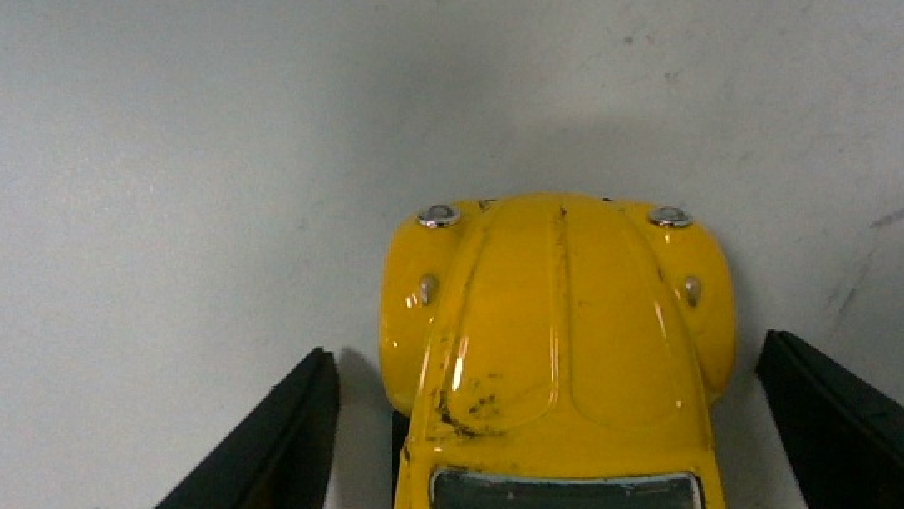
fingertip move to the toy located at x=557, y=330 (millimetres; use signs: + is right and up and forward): [3, 19, -16]
